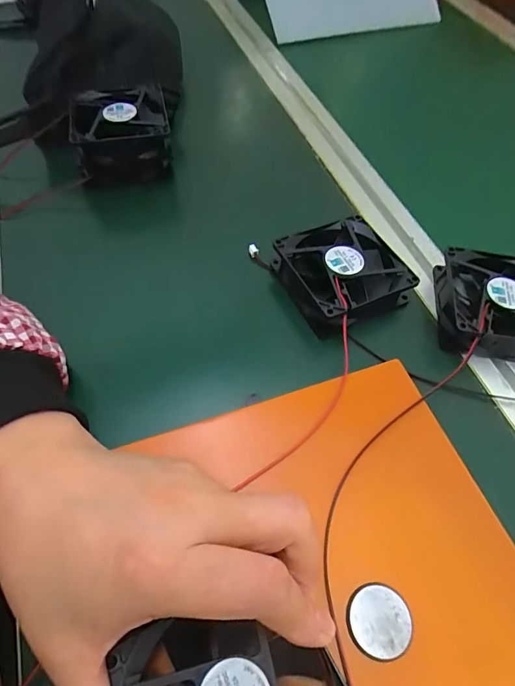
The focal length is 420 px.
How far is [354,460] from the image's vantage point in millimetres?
228

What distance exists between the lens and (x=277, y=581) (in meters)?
0.146

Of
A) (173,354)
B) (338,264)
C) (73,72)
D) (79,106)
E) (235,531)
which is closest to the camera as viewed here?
(235,531)

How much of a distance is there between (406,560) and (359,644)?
0.046 metres

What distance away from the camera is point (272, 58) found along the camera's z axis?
1.773 ft

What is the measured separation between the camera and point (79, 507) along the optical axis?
0.525 ft

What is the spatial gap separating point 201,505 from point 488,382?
22.0 cm

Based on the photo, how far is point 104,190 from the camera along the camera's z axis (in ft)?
1.226

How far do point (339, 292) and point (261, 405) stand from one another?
100mm

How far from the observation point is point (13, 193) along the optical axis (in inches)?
16.07

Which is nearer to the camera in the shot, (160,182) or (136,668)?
(136,668)

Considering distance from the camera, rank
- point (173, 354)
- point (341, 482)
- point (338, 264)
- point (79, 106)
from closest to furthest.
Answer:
point (341, 482) < point (338, 264) < point (79, 106) < point (173, 354)

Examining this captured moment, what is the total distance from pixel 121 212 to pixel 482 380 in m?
0.331

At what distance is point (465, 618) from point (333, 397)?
0.406 ft

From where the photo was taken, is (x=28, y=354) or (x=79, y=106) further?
(x=79, y=106)

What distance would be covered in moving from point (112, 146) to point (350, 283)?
22.8 cm

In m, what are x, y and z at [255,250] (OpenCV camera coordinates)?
(-0.001, -0.074, 0.336)

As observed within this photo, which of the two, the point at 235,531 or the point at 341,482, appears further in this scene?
the point at 341,482

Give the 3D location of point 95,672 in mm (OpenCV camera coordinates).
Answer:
(-59, 120, 153)

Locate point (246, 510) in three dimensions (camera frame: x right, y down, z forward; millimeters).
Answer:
(-4, 64, 161)

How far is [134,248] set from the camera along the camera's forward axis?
44.6 centimetres

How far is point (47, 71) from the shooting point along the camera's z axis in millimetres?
397

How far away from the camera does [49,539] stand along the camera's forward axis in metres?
0.154
